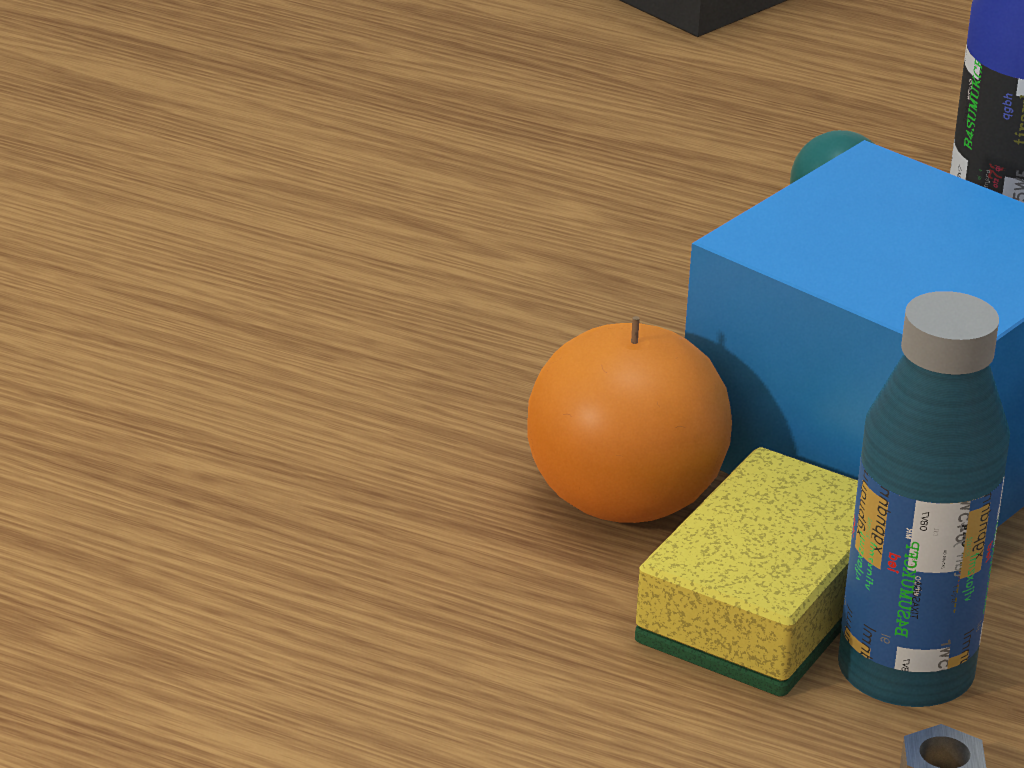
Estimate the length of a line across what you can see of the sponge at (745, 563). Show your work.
Physical span ≈ 6.4 cm
Opposite edges: (669, 537), (844, 597)
Span in the image = √((844 - 669)² + (597 - 537)²) = 185 px
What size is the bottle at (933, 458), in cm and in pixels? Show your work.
Physical span ≈ 14.6 cm
Opposite edges: (903, 705), (954, 292)
Span in the image = √((954 - 903)² + (705 - 292)²) = 416 px
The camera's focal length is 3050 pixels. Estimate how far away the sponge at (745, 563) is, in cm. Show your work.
Distance from the camera = focal length × physical span / span in the image = 3050 × 6.4 / 185 = 105.5 cm
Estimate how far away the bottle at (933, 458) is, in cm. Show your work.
Distance from the camera = focal length × physical span / span in the image = 3050 × 14.6 / 416 = 107.0 cm
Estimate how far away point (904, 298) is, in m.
1.082
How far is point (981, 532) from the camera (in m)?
1.001
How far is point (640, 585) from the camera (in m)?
1.044
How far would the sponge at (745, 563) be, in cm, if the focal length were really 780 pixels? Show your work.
Distance from the camera = focal length × physical span / span in the image = 780 × 6.4 / 185 = 27.0 cm
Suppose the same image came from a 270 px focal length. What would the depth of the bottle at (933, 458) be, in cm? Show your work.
Distance from the camera = focal length × physical span / span in the image = 270 × 14.6 / 416 = 9.5 cm
